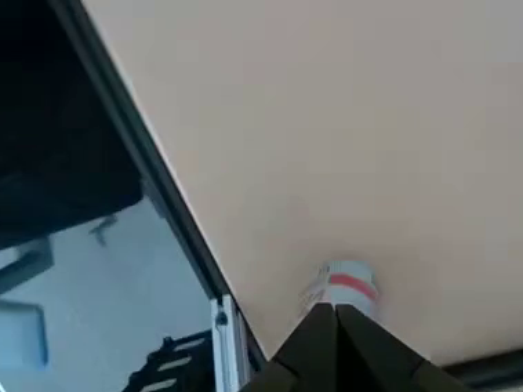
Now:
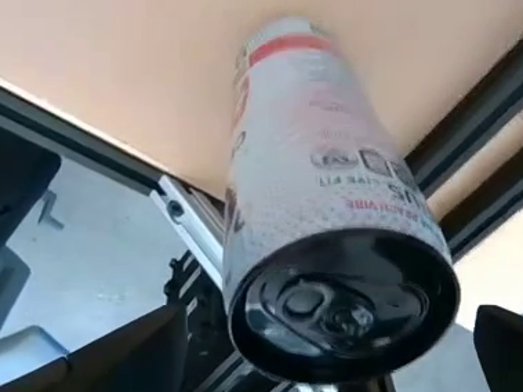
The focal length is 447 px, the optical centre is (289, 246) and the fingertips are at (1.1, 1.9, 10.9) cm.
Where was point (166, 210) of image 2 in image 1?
[215, 315]
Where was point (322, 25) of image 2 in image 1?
[378, 283]
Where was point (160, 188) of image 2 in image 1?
[221, 300]
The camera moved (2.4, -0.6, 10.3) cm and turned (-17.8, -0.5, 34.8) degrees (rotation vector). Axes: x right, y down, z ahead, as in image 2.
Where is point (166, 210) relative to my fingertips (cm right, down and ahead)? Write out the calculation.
In image 1: (215, 315)
Lens distortion: small
With the camera's turn undone = (215, 315) rotated by (17.8, 0.5, -34.8) degrees = (231, 212)
Disparity in x = 231 - 166 = 65 px
Pixels from centre = 231 - 289 = -58 px
Depth = (focal length * move right - pixels from centre * move ahead) / disparity = (447 * 2.4 - (-58) * 10.3) / 65 = (1072.8 - (-597.4)) / 65 = 1670.2 / 65 = 25.7 cm
Right of the camera = (x - centre x) * depth / focal length = (166 - 289) * 25.7 / 447 = -7.1 cm
Down from the camera = (y - centre y) * depth / focal length = (210 - 246) * 25.7 / 447 = -2.1 cm
From the fingertips = (right, down, depth) - fingertips = (-7.1, -2.1, 25.7) - (1.1, 1.9, 10.9) = (-8.2, -4.0, 14.8) cm
If I closed now, would that point be between the fingertips? no
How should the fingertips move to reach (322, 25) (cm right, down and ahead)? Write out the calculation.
In image 1: (378, 283)
Lens distortion: small
With the camera's turn undone = (378, 283) rotated by (17.8, 0.5, -34.8) degrees = (349, 89)
Disparity in y = 89 - 25 = 64 px
Pixels from centre = 89 - 246 = -157 px
Depth = (focal length * move down - pixels from centre * move ahead) / disparity = (447 * (-0.6) - (-157) * 10.3) / 64 = (-268.2 - (-1617.1)) / 64 = 1348.9 / 64 = 21.1 cm
Right of the camera = (x - centre x) * depth / focal length = (322 - 289) * 21.1 / 447 = 1.6 cm
Down from the camera = (y - centre y) * depth / focal length = (25 - 246) * 21.1 / 447 = -10.4 cm
From the fingertips = (right, down, depth) - fingertips = (1.6, -10.4, 21.1) - (1.1, 1.9, 10.9) = (0.5, -12.3, 10.2) cm
If I closed now, would that point be between the fingertips? no
